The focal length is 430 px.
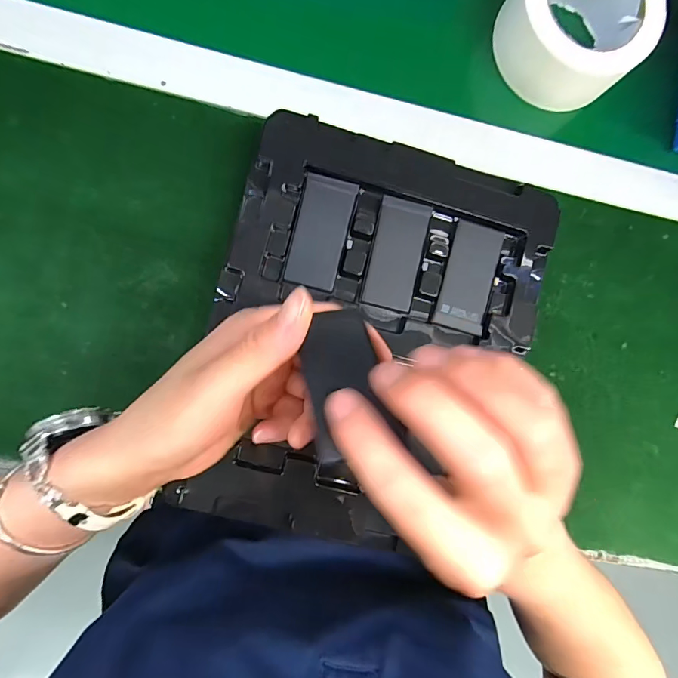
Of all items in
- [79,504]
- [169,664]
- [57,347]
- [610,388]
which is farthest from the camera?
[610,388]

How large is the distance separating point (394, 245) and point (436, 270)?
0.112ft

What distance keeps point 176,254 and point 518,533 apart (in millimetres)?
292

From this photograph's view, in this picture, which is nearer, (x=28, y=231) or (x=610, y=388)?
(x=28, y=231)

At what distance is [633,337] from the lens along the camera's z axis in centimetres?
36.7

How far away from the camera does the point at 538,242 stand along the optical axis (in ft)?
0.998

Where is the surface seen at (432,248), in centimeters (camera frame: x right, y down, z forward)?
(6.6, -6.4, 30.1)

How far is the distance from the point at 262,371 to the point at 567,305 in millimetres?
294

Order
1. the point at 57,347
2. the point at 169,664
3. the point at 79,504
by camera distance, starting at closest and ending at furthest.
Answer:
the point at 169,664 → the point at 79,504 → the point at 57,347

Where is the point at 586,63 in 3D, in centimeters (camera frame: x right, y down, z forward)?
(18.5, -20.6, 31.9)

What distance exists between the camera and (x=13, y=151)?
0.313 meters

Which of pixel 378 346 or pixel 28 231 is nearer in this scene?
pixel 378 346

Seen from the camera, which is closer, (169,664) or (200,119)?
(169,664)

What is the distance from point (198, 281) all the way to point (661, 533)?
44.5 centimetres

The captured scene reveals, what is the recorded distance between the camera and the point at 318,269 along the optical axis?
0.961 feet

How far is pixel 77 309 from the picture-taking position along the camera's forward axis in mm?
317

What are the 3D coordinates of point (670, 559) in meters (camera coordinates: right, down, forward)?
(0.285, 0.190, 0.368)

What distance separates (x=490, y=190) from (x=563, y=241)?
0.329ft

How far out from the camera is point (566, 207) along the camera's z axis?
360mm

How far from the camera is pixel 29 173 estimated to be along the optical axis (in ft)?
1.033

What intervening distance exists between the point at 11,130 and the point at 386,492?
365mm

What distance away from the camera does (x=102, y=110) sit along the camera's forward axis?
323 millimetres

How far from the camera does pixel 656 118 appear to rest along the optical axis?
1.264 feet
